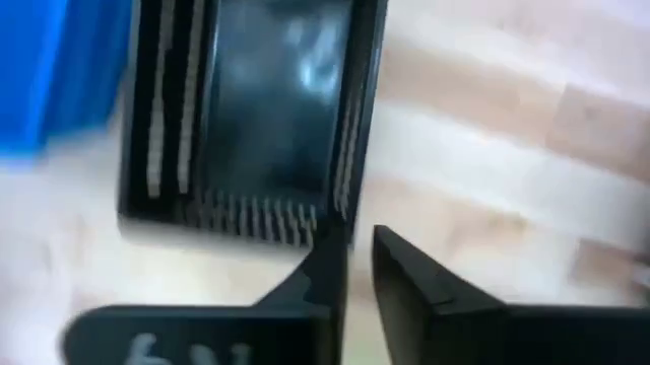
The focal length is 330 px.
how far is the surface at 255,140 from the surface at 59,252 in real life
Answer in cm. Leave out the unit.
15.8
How far is the surface at 59,252 from where the picture was taken, in cm? Leave out the unit.
22.1
Depth to the surface at 255,140, please. Answer in cm. Leave out the unit.
20.4
What distance separates the surface at 110,100 from the camera, in cm? Leave out the unit.
19.9
Give the depth of the surface at 262,57 relative to the camera. Answer in cm. Leave out the unit.
19.9
Work out how far the surface at 546,27 is from the camera's viewpoint. Answer in cm. Leave out the unit.
20.1
